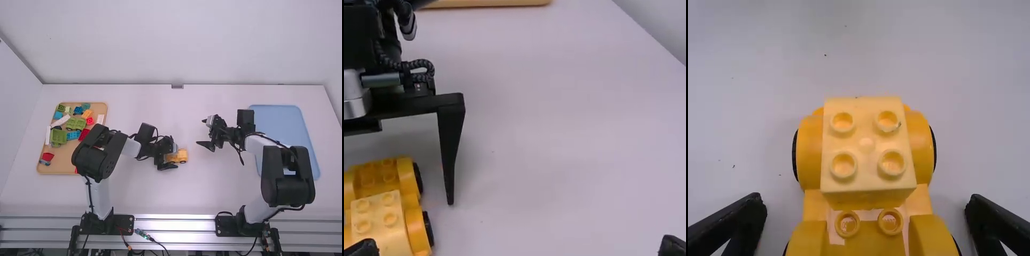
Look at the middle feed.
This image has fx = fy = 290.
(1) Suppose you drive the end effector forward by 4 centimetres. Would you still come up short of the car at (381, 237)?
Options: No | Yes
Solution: Yes
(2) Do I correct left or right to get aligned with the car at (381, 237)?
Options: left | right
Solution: left
